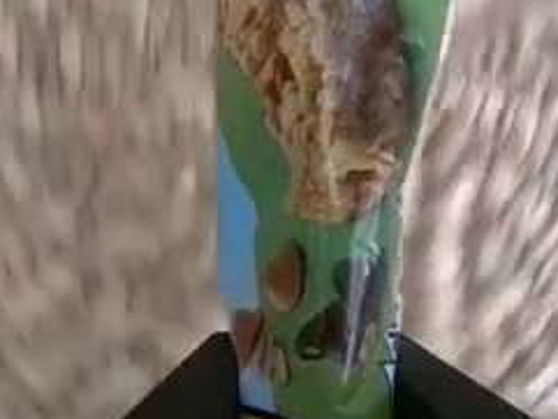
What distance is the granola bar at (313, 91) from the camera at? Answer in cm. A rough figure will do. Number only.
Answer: 8
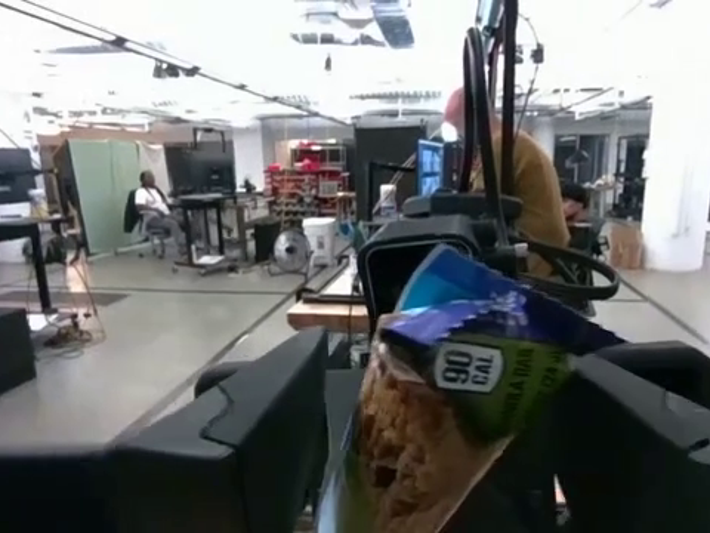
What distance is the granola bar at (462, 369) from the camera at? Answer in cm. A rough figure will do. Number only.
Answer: 7
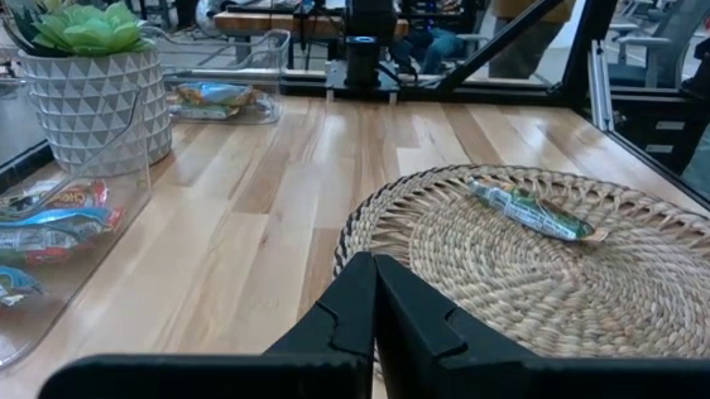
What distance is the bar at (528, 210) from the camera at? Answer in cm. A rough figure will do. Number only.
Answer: 38
